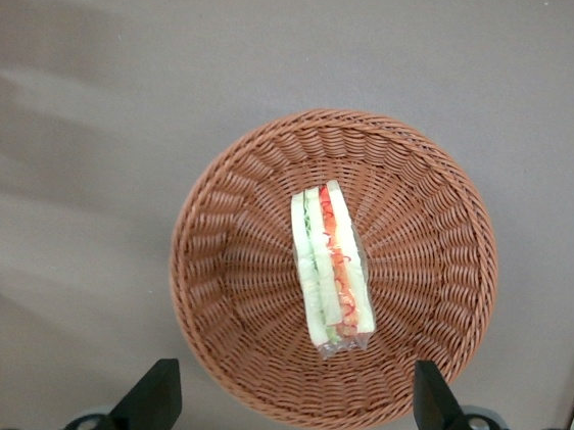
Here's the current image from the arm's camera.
**Question:** If I want the fingers aimed exactly at the round reddish-brown basket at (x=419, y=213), how do I shift them without going forward (millimetres)? Positive means right and up.
**Answer:** (+101, +39)

**Question:** how much further does the gripper need to advance to be level with the round reddish-brown basket
Give it in millimetres.
**Answer:** 232

